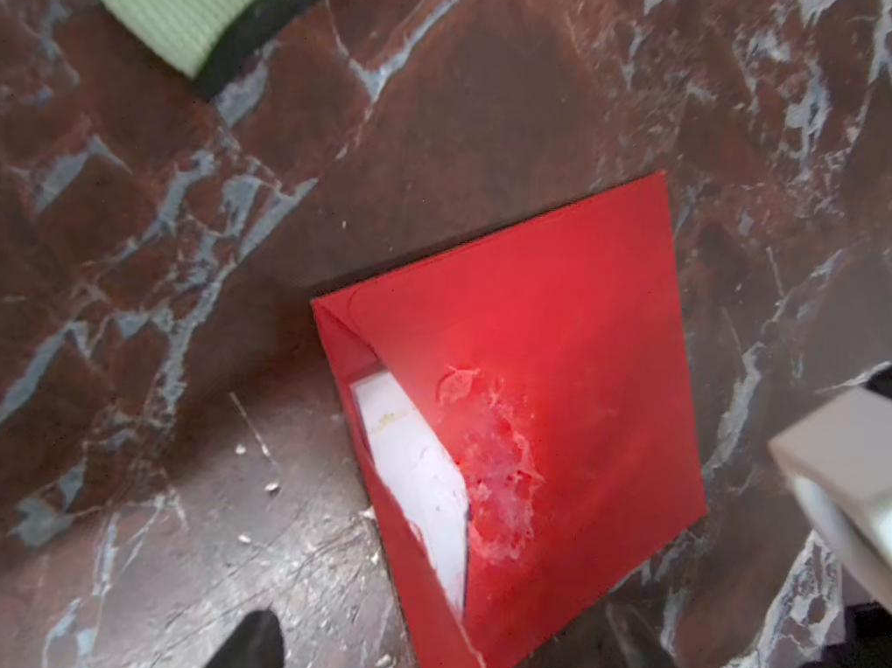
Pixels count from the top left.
how much the gripper must go left-right, up-down and front-back for touching the red envelope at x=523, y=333? Report lengths in mm. Count right and up and forward as positive. (+22, +12, +73)
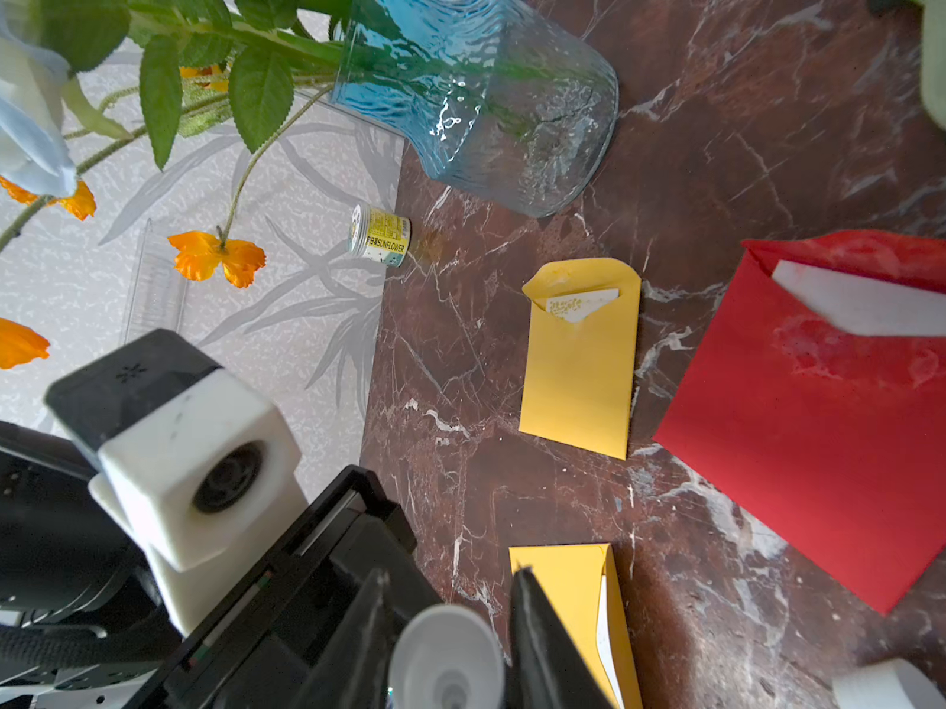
how much the gripper must go left-right, up-down and front-back for touching the white card at x=868, y=306? Report lengths in mm. Count right and up and forward as positive. (+171, +32, +93)
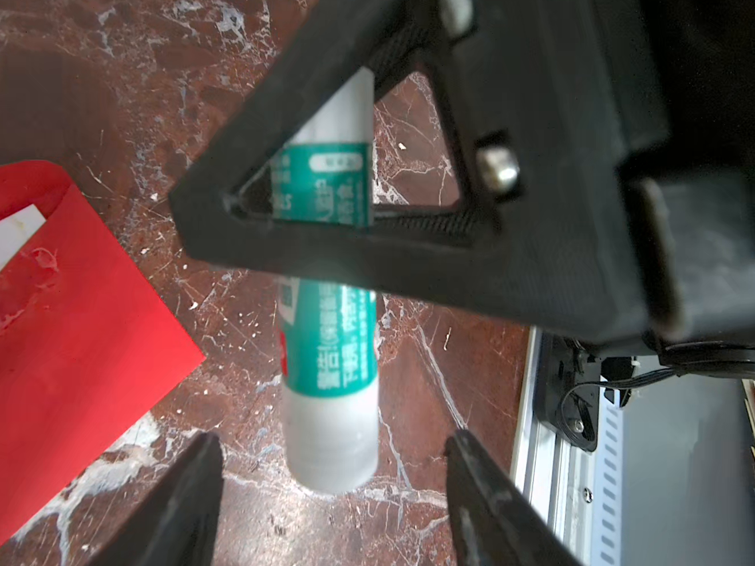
how much the gripper must go left-right, up-down and front-back for touching the small white cap at x=331, y=426? Report lengths in mm. Use signs: + is right and up and forward. (-1, +15, -5)
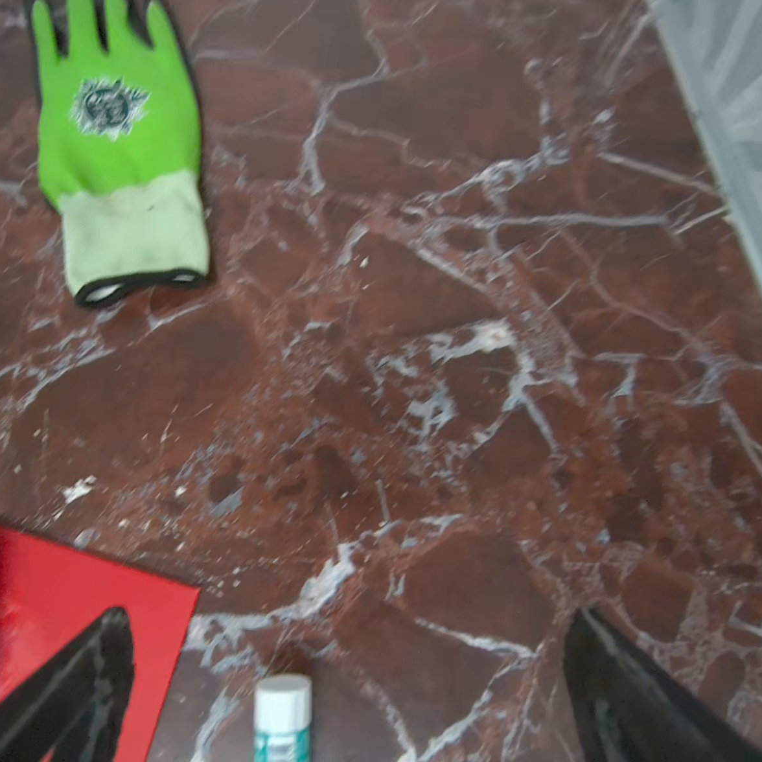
how much the gripper must go left-right, up-down and front-back for touching the white cap? Report lengths in mm. Count right and up and forward as positive. (-26, -105, +46)
